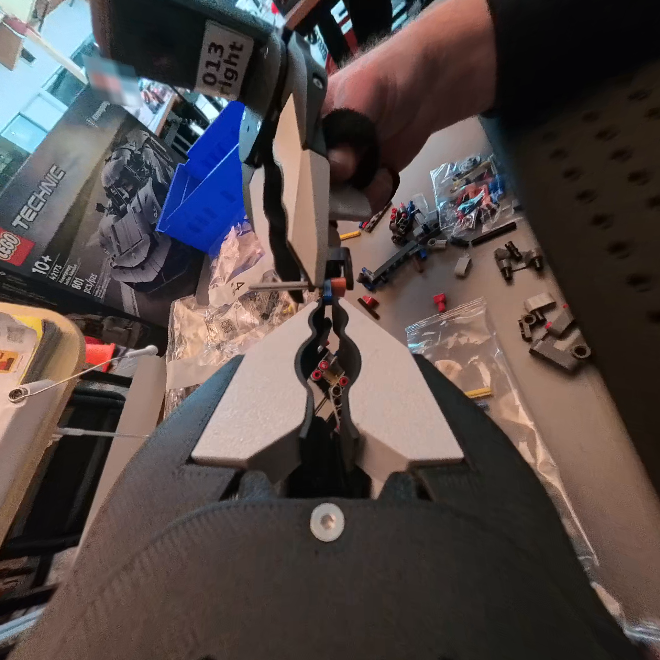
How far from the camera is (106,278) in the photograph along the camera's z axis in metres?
0.417

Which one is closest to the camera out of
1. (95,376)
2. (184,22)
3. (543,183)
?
(184,22)

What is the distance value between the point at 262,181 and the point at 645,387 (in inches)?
8.98

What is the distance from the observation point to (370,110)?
16.4 cm

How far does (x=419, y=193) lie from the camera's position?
0.926 ft

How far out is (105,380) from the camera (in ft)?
5.632

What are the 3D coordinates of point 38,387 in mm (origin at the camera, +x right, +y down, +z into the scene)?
(-226, 45, 215)

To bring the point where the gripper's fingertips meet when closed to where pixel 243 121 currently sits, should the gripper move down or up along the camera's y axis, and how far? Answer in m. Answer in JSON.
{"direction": "up", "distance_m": 0.136}

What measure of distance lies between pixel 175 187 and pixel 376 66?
51.0cm

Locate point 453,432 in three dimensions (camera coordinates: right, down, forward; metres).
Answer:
(0.031, 0.026, 0.069)

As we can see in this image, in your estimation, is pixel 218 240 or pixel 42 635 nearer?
pixel 42 635

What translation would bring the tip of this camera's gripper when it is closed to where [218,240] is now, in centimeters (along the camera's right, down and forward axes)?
(-18.8, -13.5, 31.5)

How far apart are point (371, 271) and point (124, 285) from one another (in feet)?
1.306

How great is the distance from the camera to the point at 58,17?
179.87 inches

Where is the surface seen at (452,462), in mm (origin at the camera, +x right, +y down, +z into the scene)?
(28, 30, 63)

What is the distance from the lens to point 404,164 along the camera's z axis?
217 millimetres

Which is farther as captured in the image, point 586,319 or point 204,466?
point 586,319

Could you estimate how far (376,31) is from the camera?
1.384 meters

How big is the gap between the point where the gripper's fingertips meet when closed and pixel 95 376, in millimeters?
2115

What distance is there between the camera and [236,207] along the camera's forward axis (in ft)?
1.481

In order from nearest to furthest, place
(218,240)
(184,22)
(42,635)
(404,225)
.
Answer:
(42,635), (184,22), (404,225), (218,240)

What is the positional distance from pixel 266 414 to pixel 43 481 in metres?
1.344

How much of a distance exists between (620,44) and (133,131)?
67.0 cm

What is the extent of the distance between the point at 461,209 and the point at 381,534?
25.9 cm

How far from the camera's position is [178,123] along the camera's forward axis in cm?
240.0

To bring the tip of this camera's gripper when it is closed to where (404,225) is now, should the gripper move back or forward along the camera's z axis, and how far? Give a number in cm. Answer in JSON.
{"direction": "forward", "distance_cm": 11.8}

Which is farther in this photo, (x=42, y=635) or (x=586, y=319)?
(x=586, y=319)
